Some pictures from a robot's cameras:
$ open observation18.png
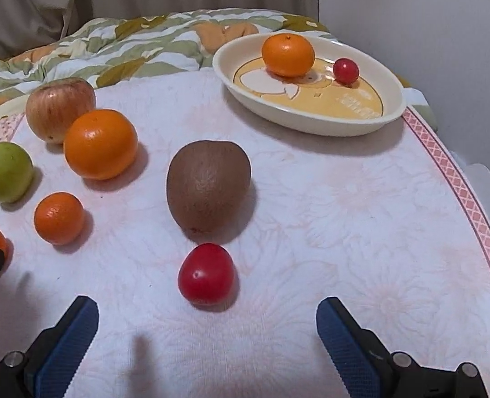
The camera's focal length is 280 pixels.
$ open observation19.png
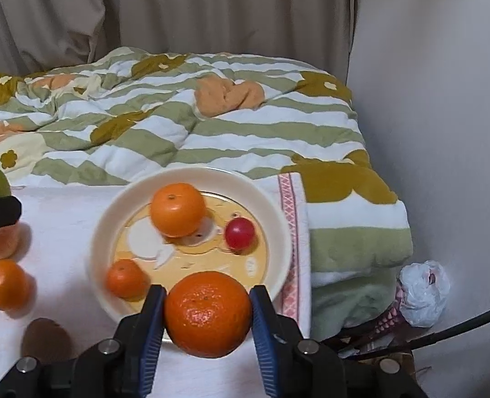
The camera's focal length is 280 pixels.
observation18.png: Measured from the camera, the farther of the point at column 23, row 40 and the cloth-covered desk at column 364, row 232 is the point at column 23, row 40.
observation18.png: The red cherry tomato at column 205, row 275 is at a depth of 137 mm.
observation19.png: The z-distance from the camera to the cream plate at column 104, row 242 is 264 mm.
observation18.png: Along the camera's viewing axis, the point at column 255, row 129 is 240 mm out.
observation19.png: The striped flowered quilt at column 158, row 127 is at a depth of 675 mm.
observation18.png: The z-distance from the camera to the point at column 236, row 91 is 219 mm.
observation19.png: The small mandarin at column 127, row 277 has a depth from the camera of 223 mm.
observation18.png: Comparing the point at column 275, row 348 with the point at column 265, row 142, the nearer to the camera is the point at column 275, row 348.
